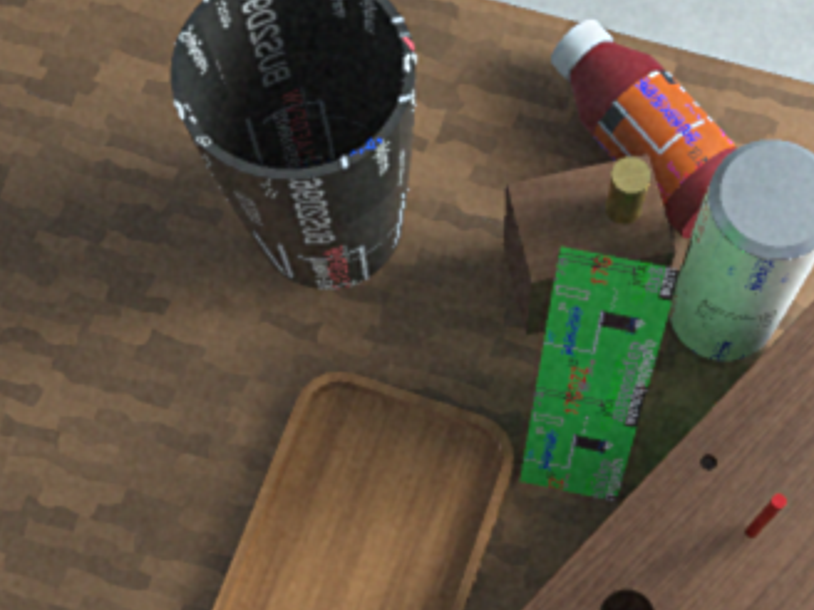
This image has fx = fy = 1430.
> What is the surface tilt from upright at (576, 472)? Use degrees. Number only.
19
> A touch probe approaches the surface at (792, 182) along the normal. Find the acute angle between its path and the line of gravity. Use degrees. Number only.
0
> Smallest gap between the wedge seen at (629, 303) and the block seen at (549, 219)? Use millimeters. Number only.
21
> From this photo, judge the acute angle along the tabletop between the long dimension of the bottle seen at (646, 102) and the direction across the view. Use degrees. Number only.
53
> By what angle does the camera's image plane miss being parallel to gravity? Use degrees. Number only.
69
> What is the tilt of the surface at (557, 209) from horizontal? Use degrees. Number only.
0
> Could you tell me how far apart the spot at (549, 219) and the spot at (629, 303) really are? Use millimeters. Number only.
94
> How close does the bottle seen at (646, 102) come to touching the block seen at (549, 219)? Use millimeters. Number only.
5
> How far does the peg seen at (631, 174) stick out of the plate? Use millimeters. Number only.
34
